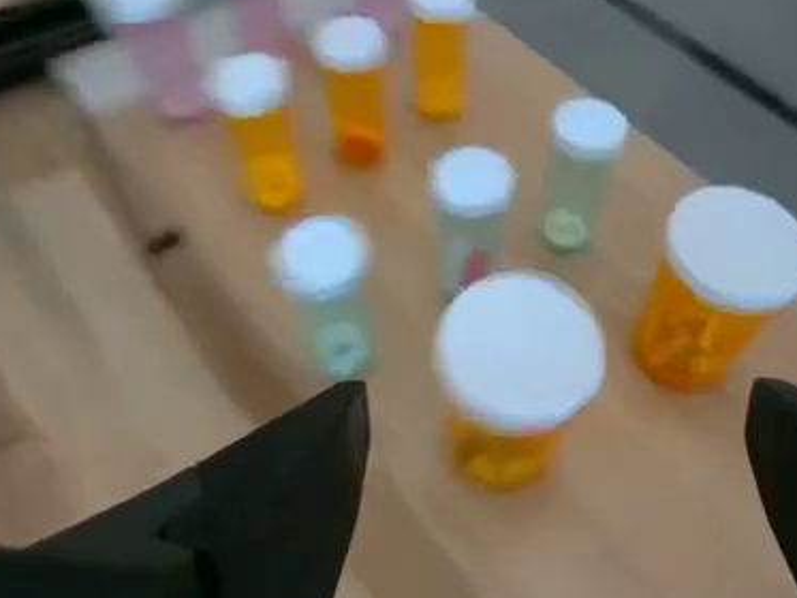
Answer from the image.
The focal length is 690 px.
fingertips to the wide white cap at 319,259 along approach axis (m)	0.097
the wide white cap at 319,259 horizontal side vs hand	left
